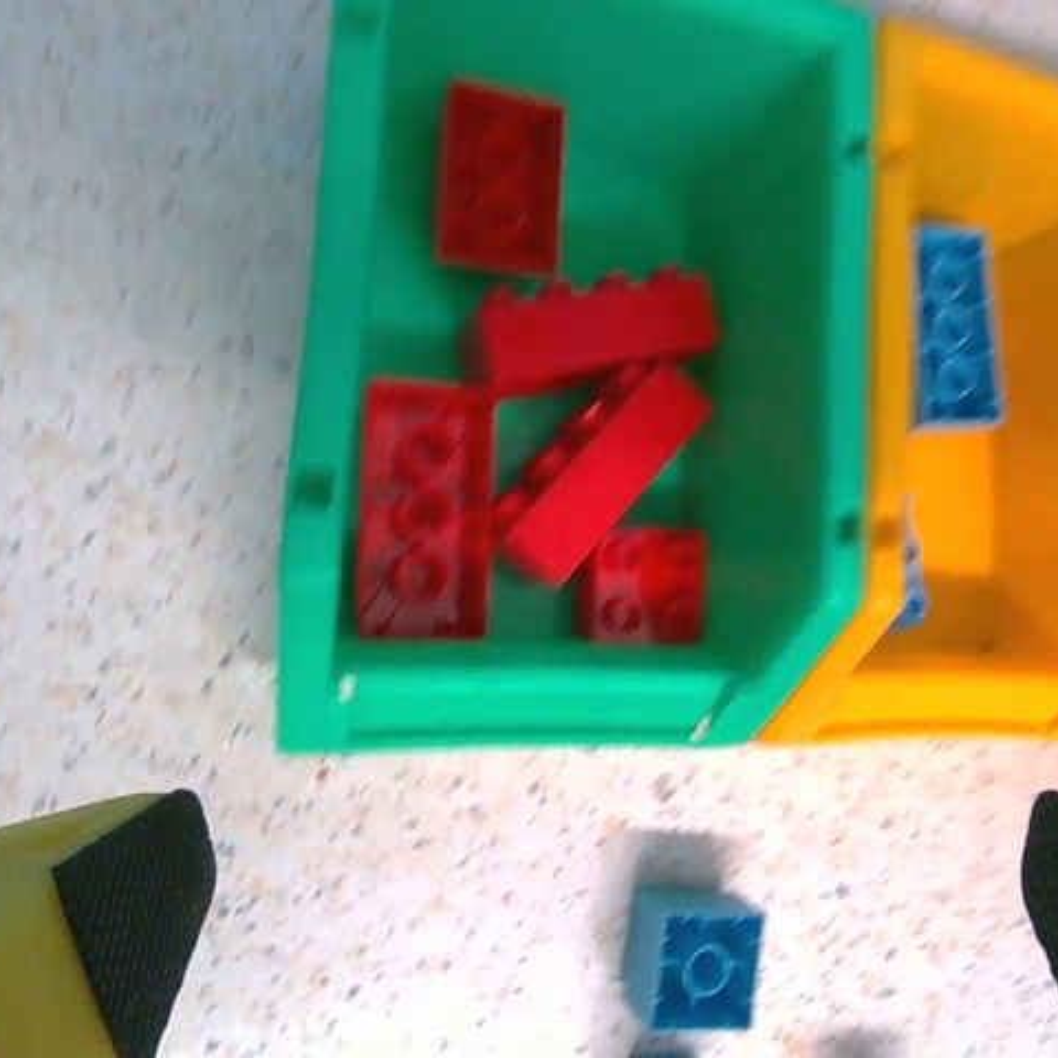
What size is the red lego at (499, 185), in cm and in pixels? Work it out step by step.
Real span ≈ 4.7 cm
Edge pixels: (496, 271), (504, 90)
Apparent span = √((504 - 496)² + (271 - 90)²) = 181 px
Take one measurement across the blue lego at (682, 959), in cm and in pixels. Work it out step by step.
Real span ≈ 3.6 cm
Edge pixels: (627, 956), (757, 965)
Apparent span = √((757 - 627)² + (965 - 956)²) = 130 px
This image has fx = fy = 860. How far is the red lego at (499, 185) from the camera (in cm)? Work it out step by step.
Distance = focal length · real span / apparent span = 860 · 4.7 / 181 = 22.3 cm
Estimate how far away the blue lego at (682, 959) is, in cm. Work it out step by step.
Distance = focal length · real span / apparent span = 860 · 3.6 / 130 = 23.8 cm
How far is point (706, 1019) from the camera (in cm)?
23.3
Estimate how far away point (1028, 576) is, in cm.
28.3
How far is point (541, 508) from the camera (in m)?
0.213
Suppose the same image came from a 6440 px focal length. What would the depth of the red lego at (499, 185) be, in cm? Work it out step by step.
Distance = focal length · real span / apparent span = 6440 · 4.7 / 181 = 167.2 cm
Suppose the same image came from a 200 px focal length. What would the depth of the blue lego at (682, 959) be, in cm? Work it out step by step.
Distance = focal length · real span / apparent span = 200 · 3.6 / 130 = 5.5 cm
